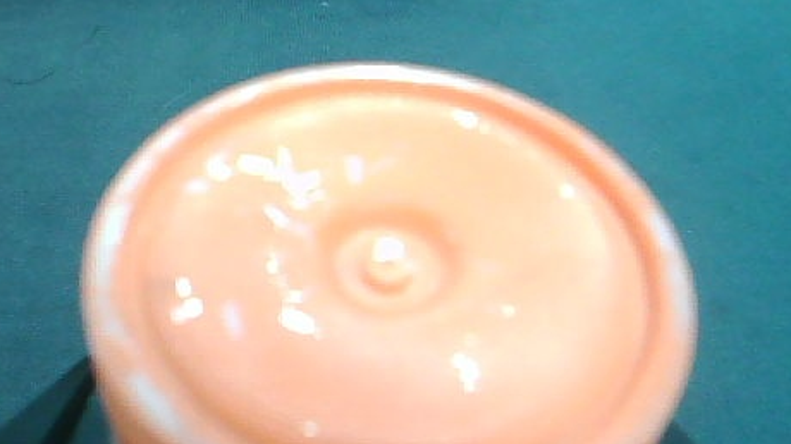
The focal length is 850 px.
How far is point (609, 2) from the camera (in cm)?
76.4
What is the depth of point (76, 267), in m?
0.518
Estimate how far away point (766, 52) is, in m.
0.712
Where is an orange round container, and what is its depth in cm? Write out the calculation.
Position in the image: (389, 305)
Edge pixels: (90, 339), (693, 339)
Size in the image = 693 - 90 = 603 px
Physical size ≈ 5.3 cm
Depth = focal length · physical size / size in the image = 850 · 5.3 / 603 = 7.5 cm
